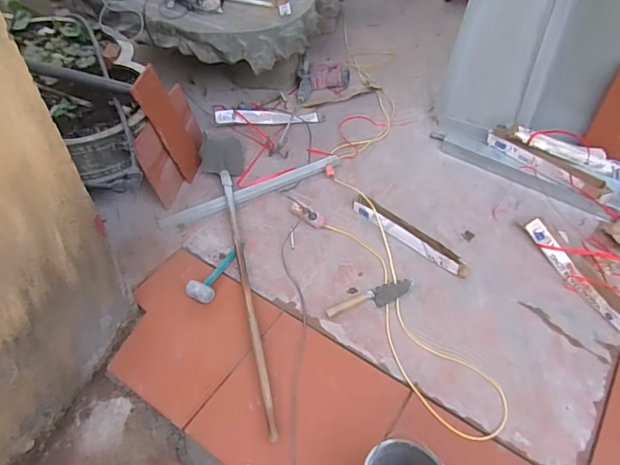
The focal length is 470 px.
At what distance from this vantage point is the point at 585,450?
141.5 centimetres

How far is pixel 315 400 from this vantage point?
1.45 meters

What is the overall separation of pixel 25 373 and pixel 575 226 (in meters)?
2.08

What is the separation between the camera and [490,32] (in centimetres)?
207.3

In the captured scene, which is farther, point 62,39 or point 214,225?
point 62,39

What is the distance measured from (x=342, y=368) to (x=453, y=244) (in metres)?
0.71

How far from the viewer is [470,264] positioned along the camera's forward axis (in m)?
1.75

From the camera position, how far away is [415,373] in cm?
151.1

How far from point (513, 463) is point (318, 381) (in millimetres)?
616

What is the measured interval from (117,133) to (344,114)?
3.825 ft

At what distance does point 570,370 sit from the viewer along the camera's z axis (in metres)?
1.52

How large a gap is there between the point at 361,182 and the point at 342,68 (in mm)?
861

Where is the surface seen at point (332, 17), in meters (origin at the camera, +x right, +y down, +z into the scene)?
(0.130, -1.227, 2.663)

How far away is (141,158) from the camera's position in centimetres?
189.8

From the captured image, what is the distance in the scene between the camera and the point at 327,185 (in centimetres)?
213.9

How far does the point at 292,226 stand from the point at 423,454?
1.03 metres

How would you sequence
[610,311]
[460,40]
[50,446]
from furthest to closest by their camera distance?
[460,40] > [610,311] > [50,446]

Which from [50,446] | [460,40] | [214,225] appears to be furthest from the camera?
[460,40]

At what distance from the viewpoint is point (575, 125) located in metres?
2.22

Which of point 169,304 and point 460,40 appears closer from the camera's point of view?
point 169,304

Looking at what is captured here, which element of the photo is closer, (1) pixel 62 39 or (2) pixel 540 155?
(2) pixel 540 155

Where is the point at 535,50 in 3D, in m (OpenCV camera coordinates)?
(0.988, -0.796, 2.043)

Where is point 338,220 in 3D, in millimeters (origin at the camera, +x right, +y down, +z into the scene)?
(120, -51, 1969)
